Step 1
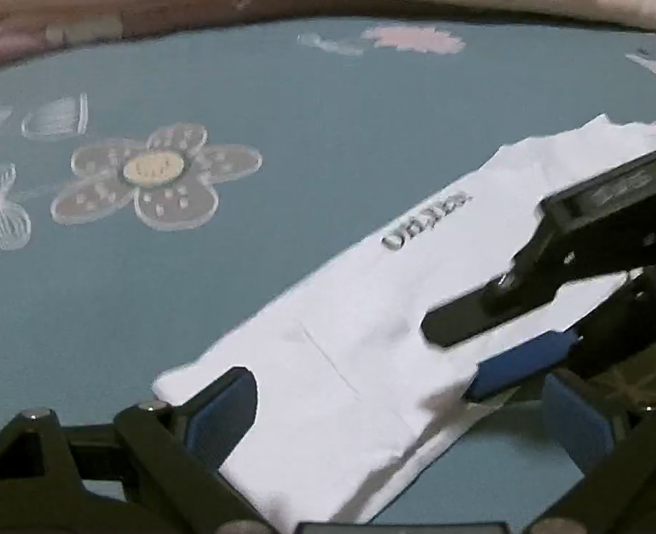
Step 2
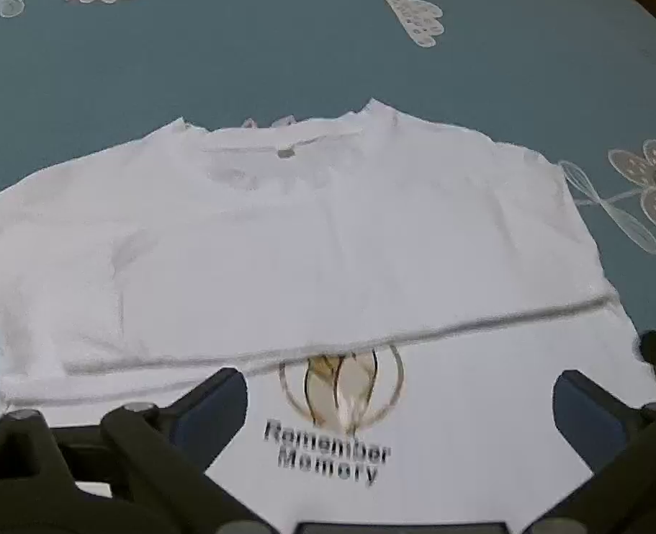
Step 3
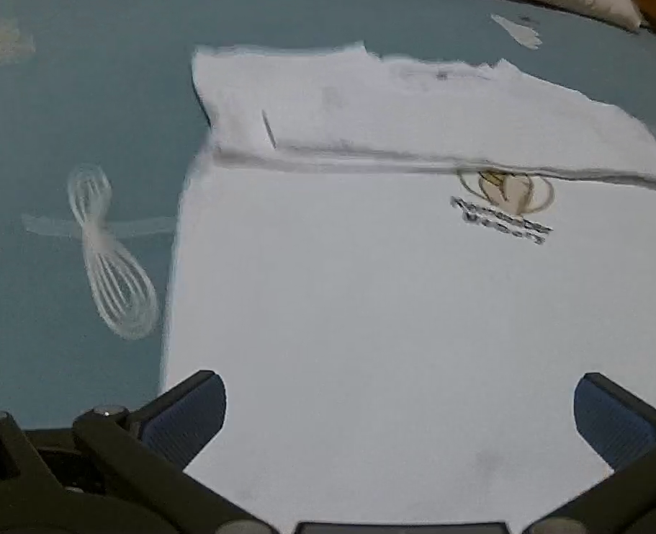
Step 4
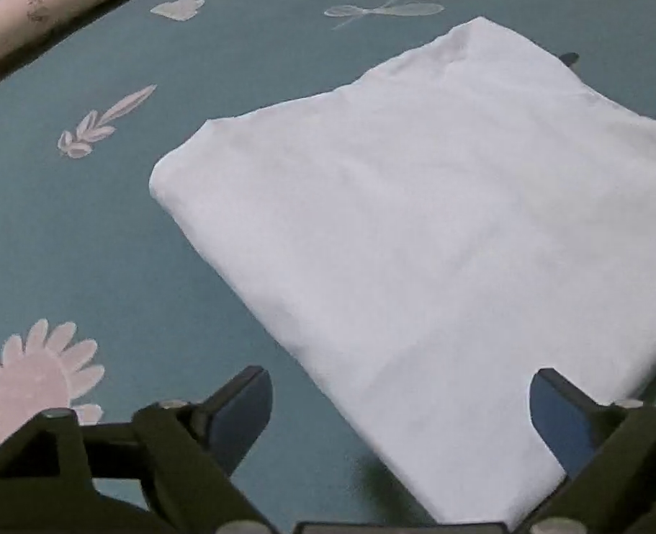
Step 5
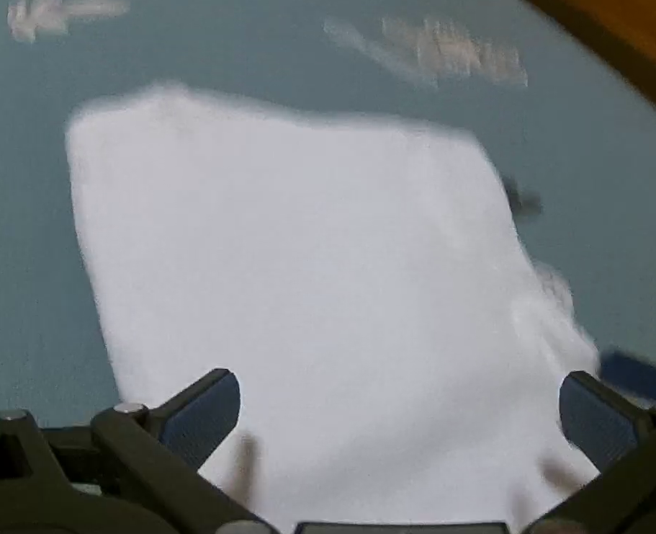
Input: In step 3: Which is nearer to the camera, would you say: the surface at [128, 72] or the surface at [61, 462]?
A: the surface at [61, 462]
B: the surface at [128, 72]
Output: A
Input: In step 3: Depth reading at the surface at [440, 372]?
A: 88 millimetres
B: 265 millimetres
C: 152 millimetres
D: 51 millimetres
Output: B
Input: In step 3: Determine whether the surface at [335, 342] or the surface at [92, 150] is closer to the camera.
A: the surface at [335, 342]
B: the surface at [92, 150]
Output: A
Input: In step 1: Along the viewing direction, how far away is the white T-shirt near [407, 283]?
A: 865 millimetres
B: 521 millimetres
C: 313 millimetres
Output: C
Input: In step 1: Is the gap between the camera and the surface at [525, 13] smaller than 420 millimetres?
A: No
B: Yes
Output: A
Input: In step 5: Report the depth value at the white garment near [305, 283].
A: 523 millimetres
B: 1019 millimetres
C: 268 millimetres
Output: C
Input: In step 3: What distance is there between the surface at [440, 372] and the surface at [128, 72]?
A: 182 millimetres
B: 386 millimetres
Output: B
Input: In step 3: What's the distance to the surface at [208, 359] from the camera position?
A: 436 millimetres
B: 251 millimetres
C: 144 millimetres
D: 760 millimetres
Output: B
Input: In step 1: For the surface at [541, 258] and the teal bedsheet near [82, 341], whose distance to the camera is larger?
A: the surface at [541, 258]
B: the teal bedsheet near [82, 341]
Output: B
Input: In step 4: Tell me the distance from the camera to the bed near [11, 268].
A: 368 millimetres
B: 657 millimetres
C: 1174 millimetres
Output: A
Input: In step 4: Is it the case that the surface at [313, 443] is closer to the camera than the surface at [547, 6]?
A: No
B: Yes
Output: B
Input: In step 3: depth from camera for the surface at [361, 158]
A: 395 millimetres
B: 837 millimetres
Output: A
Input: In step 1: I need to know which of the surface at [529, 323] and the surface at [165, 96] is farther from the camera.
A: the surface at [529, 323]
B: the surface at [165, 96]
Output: B
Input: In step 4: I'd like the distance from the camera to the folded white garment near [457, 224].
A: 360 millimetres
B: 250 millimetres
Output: B
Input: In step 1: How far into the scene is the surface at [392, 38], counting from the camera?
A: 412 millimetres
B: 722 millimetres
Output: B
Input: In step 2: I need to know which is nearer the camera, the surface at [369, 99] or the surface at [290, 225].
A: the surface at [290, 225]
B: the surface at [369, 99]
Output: A
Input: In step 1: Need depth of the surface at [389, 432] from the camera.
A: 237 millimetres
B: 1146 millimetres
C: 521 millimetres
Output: A
